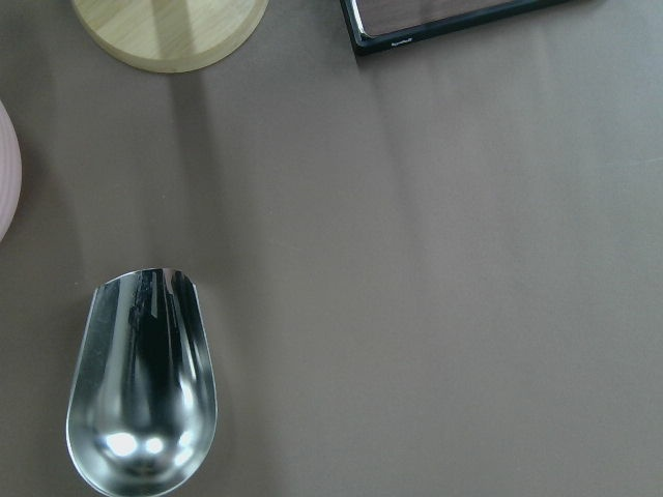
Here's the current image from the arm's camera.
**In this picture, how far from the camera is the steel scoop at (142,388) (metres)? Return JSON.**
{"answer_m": 0.320}

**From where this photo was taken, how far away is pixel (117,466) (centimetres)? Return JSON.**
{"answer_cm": 31.0}

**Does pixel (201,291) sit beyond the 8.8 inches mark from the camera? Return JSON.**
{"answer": true}

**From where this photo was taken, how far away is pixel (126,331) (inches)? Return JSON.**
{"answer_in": 12.9}

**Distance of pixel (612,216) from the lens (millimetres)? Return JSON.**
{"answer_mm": 354}

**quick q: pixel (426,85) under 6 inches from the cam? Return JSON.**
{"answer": false}

